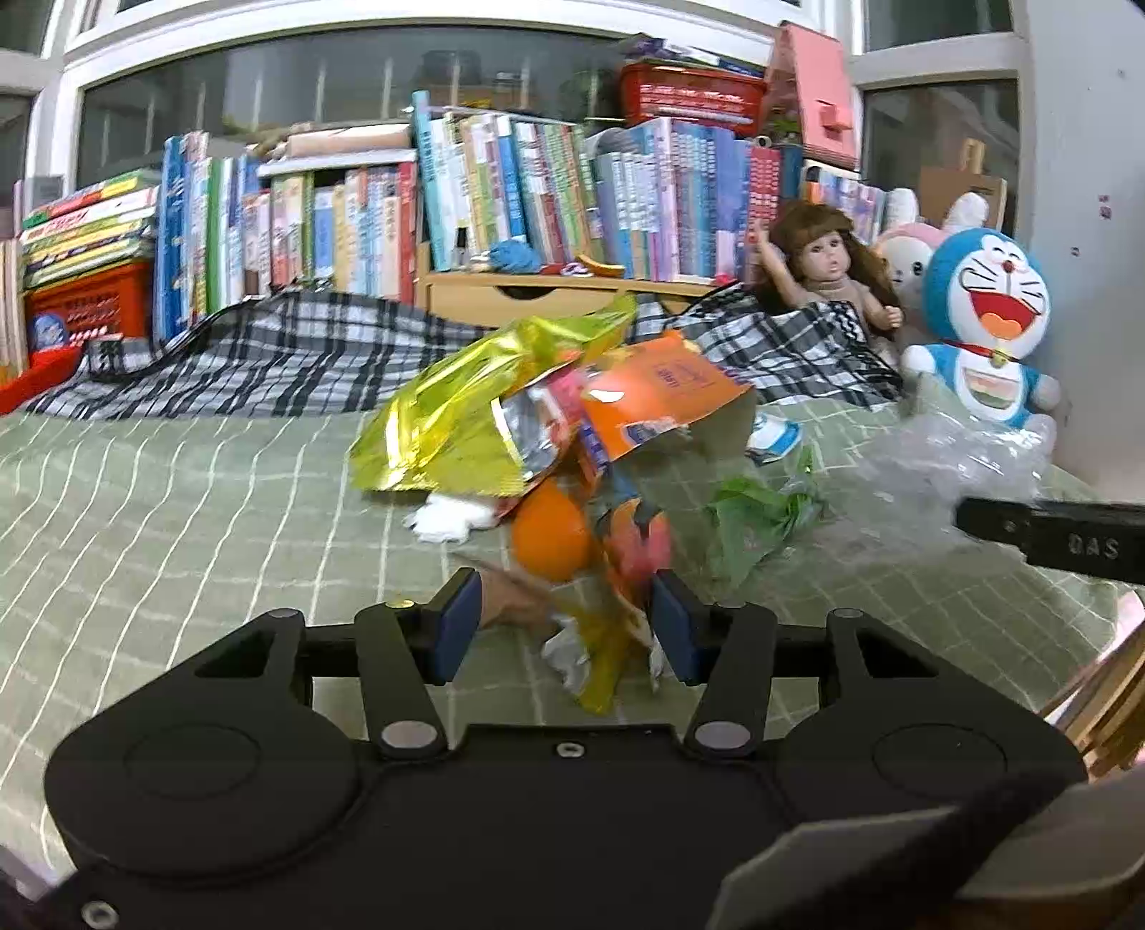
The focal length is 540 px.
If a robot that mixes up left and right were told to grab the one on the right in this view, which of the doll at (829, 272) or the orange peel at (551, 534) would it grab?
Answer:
The orange peel.
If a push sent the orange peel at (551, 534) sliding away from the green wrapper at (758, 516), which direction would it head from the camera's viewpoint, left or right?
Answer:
Left.
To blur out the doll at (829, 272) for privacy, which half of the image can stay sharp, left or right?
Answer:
Left.
